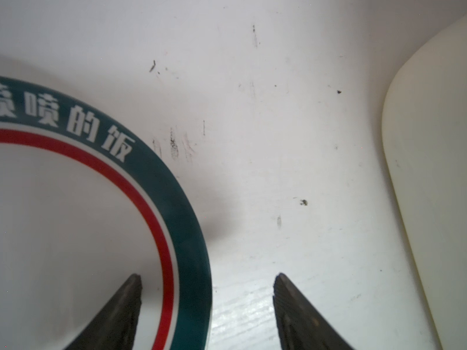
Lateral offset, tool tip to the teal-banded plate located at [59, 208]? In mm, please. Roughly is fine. 68 mm left
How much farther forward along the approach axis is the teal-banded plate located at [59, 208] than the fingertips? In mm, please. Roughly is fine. approximately 14 mm
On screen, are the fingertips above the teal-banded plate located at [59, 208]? no
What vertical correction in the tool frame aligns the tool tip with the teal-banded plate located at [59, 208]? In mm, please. 32 mm up
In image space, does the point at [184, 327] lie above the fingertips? no
